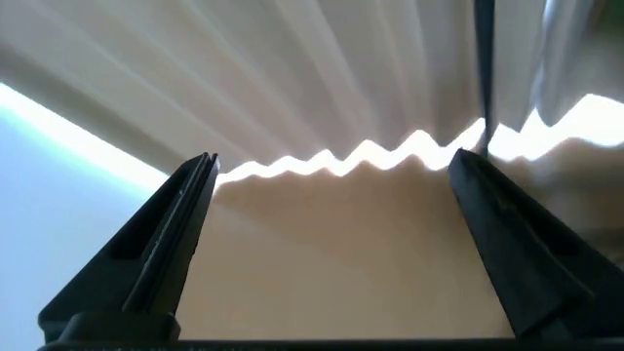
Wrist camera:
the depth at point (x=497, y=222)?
9.9 cm
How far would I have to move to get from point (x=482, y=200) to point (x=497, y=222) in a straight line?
1.1 cm
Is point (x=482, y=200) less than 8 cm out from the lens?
no
